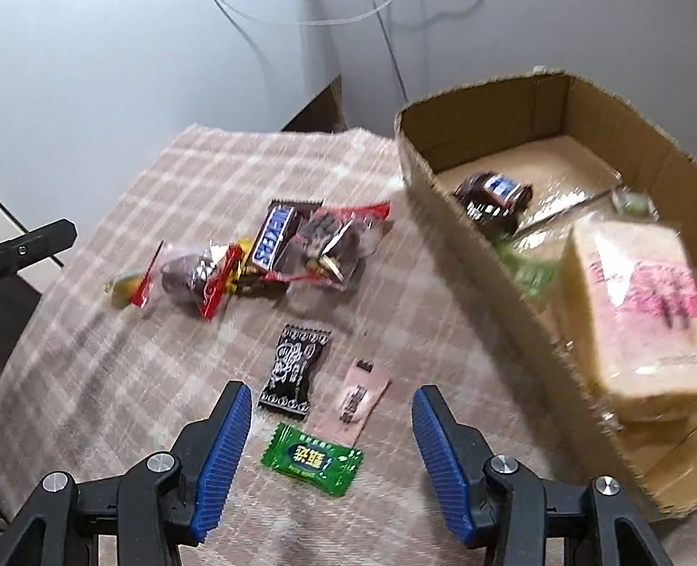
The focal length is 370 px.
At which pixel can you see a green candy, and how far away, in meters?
(312, 459), 0.166 meters

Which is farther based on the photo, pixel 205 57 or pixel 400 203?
pixel 205 57

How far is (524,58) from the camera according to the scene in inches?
18.93

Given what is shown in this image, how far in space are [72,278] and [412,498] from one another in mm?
366

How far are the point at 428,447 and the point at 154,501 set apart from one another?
74 millimetres

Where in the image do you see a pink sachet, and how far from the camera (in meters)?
[357, 399], 0.181 meters

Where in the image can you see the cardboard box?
(483, 261)

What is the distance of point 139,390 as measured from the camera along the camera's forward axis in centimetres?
21.2

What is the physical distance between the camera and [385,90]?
0.681m

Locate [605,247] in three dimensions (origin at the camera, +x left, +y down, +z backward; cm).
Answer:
(-12.9, -1.9, -15.4)

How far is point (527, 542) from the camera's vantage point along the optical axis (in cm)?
5.0

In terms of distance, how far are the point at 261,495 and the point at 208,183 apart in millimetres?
276

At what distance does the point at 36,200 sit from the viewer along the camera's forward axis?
28.5 cm

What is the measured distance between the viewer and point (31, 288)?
0.300m

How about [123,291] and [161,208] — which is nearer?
[123,291]

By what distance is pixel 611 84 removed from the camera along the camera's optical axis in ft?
1.385

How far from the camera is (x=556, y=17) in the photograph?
1.280 ft

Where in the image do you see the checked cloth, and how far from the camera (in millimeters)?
(116, 375), 223 millimeters

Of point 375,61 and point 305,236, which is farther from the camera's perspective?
point 375,61

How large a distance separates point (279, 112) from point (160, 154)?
0.868 ft

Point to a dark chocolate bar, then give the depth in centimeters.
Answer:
(492, 194), 17.7 centimeters

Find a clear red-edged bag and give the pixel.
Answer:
(339, 242)

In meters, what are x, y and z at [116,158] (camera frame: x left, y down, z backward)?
(0.273, -0.153, -0.363)
